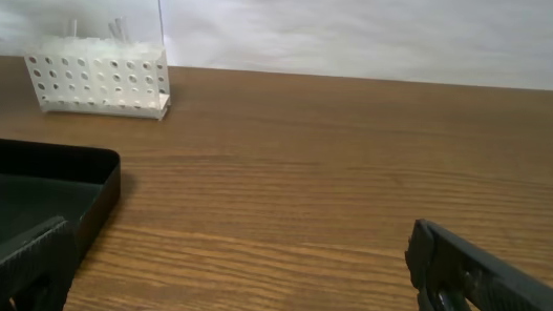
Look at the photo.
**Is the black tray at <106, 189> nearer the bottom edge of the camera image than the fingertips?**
no

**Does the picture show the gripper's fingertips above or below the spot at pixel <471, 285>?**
above

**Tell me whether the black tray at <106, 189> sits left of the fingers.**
yes

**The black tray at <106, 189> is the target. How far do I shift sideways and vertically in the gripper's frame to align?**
left: 12.4 centimetres, then down: 11.5 centimetres

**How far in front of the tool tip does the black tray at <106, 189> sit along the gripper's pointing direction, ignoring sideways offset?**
17.2 centimetres

